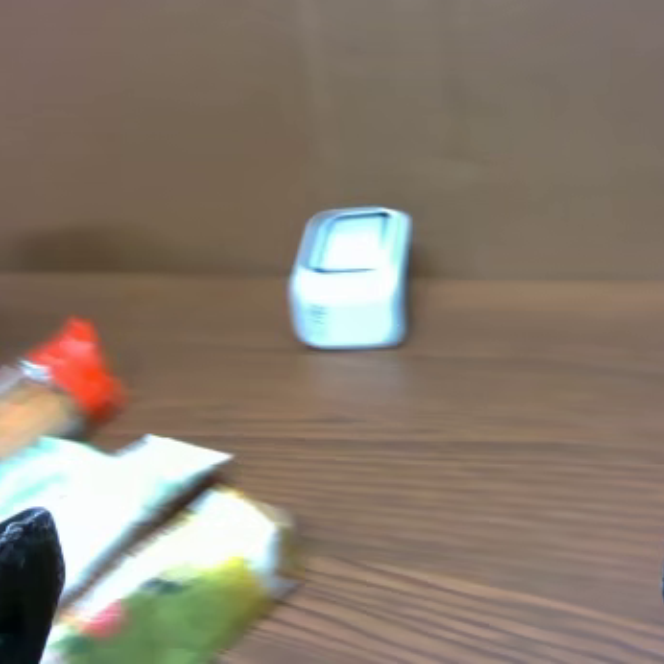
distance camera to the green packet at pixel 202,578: 0.292 m
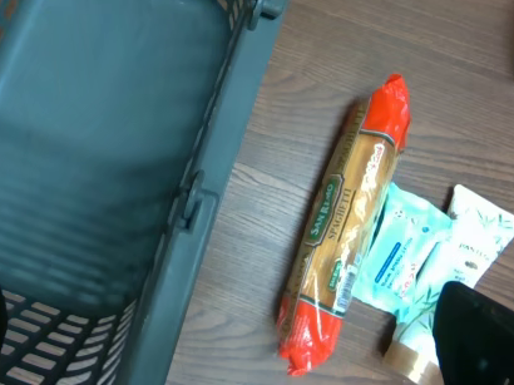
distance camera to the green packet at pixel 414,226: 0.424 m
